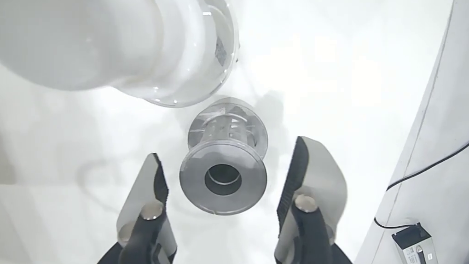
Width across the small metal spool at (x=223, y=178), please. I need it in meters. 0.04
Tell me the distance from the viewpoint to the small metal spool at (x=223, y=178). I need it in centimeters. 12
